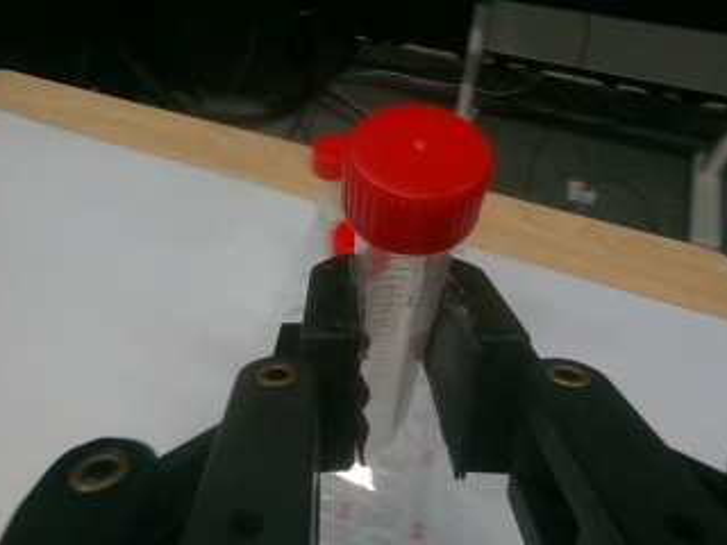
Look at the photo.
the spot at pixel (x=716, y=339) depth beyond the spot at pixel (x=146, y=405) ... 1.8 inches
the spot at pixel (x=591, y=393) camera range ... 2.6 inches
farther from lens, the spot at pixel (x=419, y=507) or the spot at pixel (x=203, y=114) ... the spot at pixel (x=203, y=114)
the spot at pixel (x=496, y=278) z-depth ... 13.2 inches
the spot at pixel (x=598, y=294) camera range ... 12.9 inches
